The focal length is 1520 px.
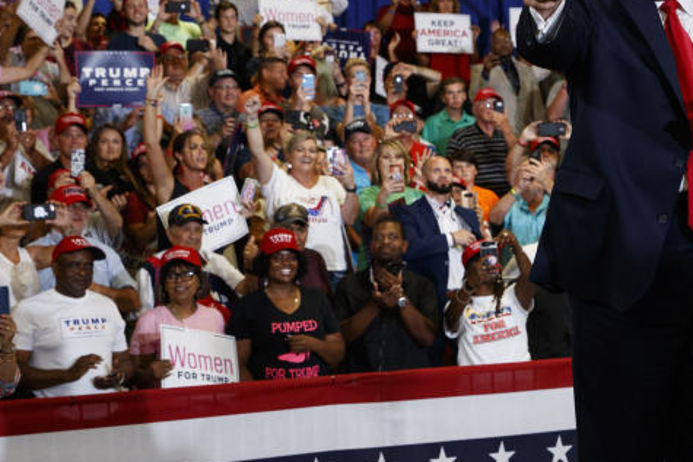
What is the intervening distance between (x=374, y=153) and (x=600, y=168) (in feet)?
22.1

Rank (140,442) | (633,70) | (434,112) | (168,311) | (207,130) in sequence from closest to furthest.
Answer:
(633,70) → (140,442) → (168,311) → (207,130) → (434,112)

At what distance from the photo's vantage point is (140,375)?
22.6ft

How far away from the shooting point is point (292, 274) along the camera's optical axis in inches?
286

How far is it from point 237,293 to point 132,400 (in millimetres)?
2196

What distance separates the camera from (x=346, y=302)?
7712mm

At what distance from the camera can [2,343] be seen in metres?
6.50

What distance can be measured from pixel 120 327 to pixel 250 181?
1.93 meters

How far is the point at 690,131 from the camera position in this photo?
306cm

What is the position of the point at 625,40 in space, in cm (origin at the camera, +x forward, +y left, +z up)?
(306, -56, 39)

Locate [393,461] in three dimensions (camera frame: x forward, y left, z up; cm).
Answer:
(633, -19, -96)

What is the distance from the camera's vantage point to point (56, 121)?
9.27 metres

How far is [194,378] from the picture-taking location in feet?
21.2

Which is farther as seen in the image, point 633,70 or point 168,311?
point 168,311

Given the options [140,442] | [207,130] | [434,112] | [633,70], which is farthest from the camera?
[434,112]

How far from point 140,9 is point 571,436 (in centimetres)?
518

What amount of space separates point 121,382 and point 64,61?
159 inches

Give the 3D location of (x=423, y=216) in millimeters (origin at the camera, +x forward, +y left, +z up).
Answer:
(8230, -417, 79)

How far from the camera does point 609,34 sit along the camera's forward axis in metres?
3.06

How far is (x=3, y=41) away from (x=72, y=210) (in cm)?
264

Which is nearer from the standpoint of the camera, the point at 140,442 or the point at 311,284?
the point at 140,442

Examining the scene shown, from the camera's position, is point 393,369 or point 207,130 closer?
point 393,369

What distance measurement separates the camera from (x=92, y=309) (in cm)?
689
